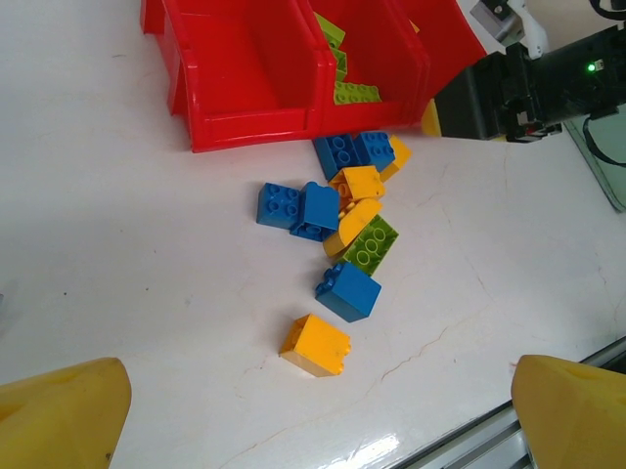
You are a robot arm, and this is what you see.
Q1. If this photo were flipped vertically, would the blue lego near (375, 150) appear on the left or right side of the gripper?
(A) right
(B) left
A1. (A)

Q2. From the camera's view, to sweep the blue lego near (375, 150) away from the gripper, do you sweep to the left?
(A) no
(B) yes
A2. (A)

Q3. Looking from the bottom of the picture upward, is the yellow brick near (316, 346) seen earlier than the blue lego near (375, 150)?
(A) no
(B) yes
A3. (B)

